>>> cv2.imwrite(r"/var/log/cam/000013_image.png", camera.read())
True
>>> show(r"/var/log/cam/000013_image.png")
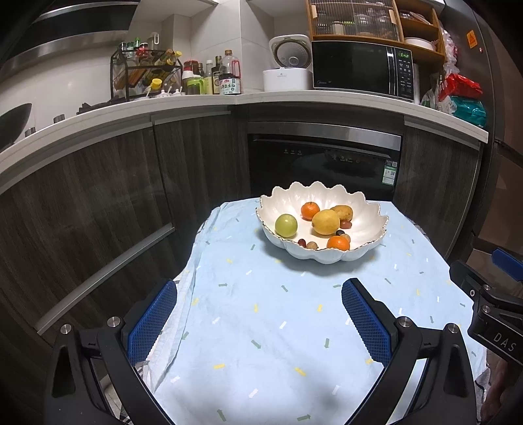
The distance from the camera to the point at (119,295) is 0.464 metres.
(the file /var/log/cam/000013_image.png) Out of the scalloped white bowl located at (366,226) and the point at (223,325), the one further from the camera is the scalloped white bowl located at (366,226).
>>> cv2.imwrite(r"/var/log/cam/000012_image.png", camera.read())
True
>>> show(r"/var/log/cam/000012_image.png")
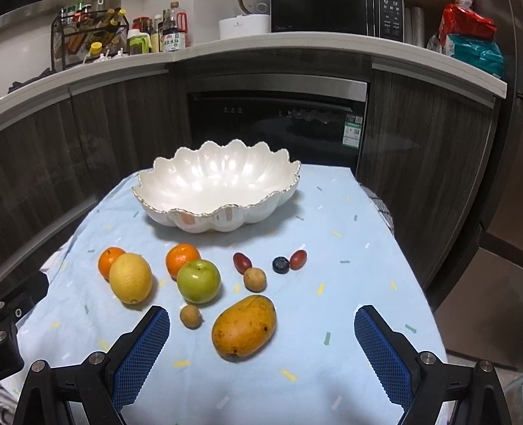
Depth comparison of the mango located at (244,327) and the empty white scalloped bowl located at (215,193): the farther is the empty white scalloped bowl.
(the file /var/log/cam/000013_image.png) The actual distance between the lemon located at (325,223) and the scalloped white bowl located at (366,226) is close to 0.114 metres.
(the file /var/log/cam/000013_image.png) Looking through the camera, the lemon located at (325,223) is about 0.397 metres away.
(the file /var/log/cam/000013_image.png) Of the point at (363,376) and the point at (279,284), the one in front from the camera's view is the point at (363,376).
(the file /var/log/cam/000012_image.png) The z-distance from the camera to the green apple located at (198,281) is 0.227 metres.
